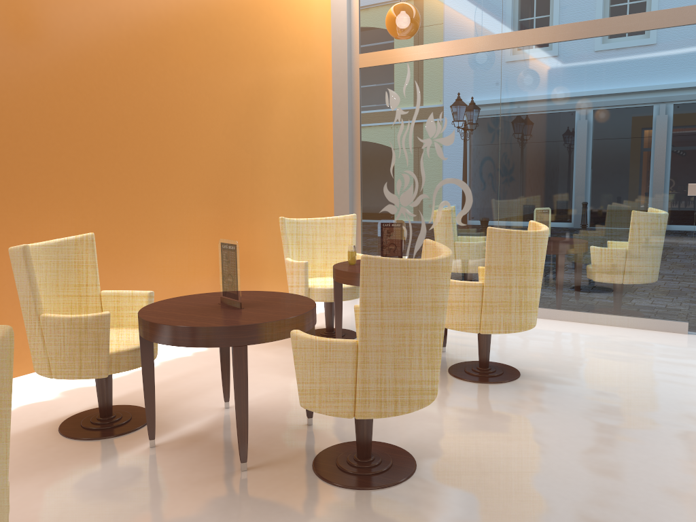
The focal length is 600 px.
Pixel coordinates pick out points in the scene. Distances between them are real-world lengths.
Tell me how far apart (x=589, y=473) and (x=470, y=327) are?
125cm

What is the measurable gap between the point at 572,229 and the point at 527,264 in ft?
6.63

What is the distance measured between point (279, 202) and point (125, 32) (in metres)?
2.10

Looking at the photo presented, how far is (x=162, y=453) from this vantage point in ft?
9.56

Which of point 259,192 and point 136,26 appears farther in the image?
point 259,192

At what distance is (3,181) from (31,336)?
121cm

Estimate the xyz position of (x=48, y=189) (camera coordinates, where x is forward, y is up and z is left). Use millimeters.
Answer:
(3897, 459, 1936)

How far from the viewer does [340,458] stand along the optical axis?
279cm

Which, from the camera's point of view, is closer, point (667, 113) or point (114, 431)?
point (114, 431)

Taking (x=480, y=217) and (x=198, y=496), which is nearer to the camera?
(x=198, y=496)

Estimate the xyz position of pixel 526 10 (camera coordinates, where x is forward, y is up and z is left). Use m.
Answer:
(5.44, 2.26, -1.61)

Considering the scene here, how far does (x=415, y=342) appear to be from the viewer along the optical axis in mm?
2397

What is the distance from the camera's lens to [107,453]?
115 inches

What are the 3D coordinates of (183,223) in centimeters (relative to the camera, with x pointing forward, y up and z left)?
(487, 30, 133)

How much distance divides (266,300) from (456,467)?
126 cm

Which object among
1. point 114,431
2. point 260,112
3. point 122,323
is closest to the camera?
point 114,431

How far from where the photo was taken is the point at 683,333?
5.04 meters

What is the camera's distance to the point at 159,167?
4635 mm

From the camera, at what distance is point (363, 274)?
2261mm

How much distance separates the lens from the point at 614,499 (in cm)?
244

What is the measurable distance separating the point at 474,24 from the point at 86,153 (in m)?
3.69

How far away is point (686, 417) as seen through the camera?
3.27 meters

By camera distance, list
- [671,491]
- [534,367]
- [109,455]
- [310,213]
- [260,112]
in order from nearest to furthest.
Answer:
[671,491] → [109,455] → [534,367] → [260,112] → [310,213]
